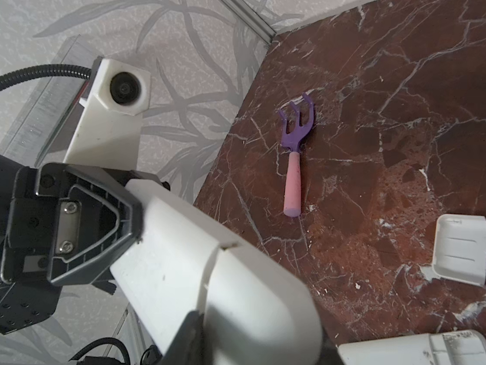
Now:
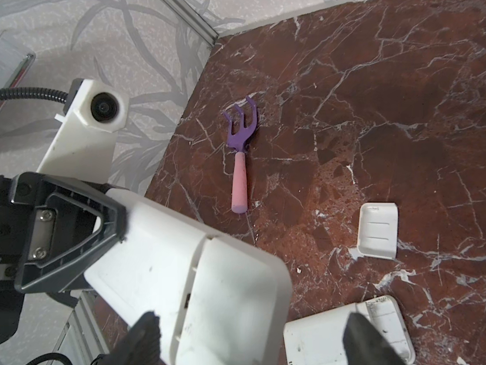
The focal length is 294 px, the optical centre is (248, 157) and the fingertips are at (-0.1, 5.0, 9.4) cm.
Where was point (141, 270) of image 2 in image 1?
[156, 277]
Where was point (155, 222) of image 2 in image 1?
[169, 223]
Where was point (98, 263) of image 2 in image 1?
[118, 262]
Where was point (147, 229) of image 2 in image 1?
[161, 231]
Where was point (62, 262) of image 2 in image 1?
[85, 258]
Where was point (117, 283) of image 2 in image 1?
[136, 287]
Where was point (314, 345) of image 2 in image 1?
out of view
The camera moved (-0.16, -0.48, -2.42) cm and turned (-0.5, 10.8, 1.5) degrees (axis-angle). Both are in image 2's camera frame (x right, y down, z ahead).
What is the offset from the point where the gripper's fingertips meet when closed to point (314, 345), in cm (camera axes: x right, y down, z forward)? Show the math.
Match in image 1: out of view, so can't triangulate
Depth by eye ≈ 30.5 cm
Right of the camera ≈ 6.9 cm
Down from the camera ≈ 18.3 cm
From the fingertips = (right, down, depth) − fingertips = (6.9, 18.3, 30.5) − (-0.1, 5.0, 9.4) = (7.0, 13.3, 21.1) cm
Would the fingertips close on that exact spot? no
